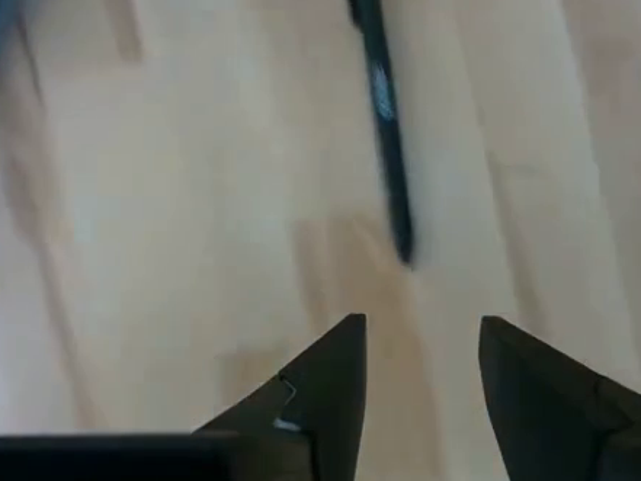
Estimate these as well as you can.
### Guess how far the point at (407, 90) is from the lens. [mm]
About 198 mm.

### Report the point-to-point distance between the point at (473, 430) and the point at (407, 90). [mm]
About 148 mm.

### From this vantage point, how far off is the point at (57, 175) (mm)?
About 214 mm.

